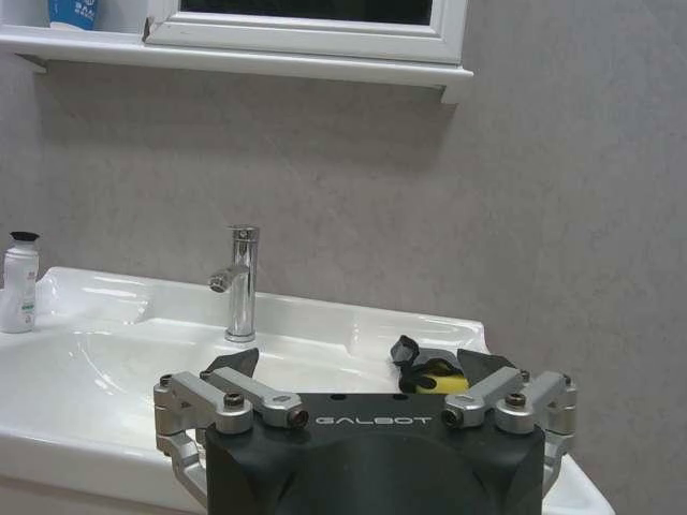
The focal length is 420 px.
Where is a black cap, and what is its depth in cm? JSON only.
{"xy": [19, 236], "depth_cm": 60.6}
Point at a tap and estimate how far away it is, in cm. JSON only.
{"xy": [234, 279], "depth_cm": 62.6}
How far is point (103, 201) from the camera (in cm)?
79.5
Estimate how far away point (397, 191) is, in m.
0.733
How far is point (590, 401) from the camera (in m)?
0.723
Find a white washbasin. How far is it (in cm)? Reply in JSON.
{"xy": [77, 378], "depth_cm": 62.3}
